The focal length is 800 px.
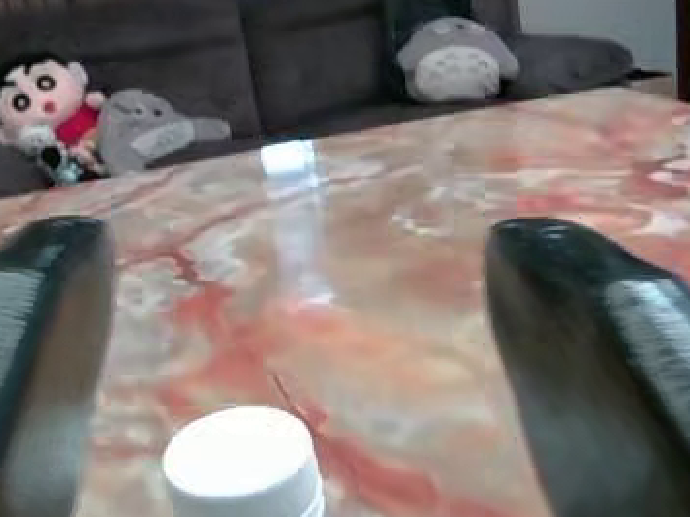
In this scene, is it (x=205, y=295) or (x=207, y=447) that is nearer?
(x=207, y=447)

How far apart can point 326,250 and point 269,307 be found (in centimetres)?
9.9

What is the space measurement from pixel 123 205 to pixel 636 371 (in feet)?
2.502

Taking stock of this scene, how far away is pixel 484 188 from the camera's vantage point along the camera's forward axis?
2.277 ft

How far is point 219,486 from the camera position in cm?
14.2

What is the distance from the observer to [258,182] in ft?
2.646

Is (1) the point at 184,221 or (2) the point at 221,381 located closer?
(2) the point at 221,381

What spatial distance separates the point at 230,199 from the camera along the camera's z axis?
76.1 centimetres

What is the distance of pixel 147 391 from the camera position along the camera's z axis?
0.445 metres

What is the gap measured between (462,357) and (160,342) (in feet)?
0.615

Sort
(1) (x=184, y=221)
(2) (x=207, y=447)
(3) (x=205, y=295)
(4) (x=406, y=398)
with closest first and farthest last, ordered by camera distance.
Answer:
(2) (x=207, y=447)
(4) (x=406, y=398)
(3) (x=205, y=295)
(1) (x=184, y=221)

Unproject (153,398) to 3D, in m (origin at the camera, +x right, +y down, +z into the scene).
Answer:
(-0.107, 0.077, 0.439)

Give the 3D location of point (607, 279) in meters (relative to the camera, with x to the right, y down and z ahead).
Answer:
(0.024, 0.002, 0.079)

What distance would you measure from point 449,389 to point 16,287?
0.359 meters

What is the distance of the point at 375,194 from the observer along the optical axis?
0.721m

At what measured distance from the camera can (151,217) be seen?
74.2 centimetres

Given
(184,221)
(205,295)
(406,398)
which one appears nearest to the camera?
(406,398)

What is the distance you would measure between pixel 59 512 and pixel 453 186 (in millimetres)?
654

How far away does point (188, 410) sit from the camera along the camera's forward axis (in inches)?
16.62

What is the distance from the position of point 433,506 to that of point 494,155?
19.74 inches

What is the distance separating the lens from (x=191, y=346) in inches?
19.25

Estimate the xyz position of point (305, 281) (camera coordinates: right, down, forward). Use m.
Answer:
(-0.029, 0.015, 0.560)

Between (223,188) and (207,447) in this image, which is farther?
(223,188)
